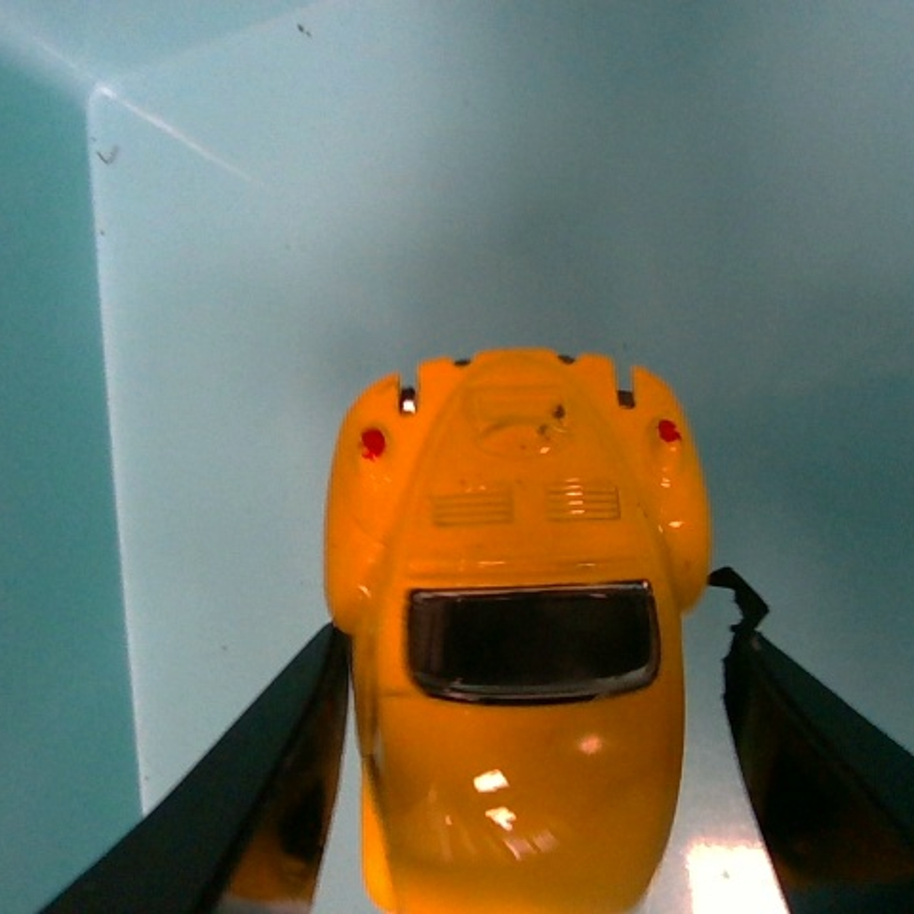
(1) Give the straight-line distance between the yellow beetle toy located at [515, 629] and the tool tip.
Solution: 23 mm
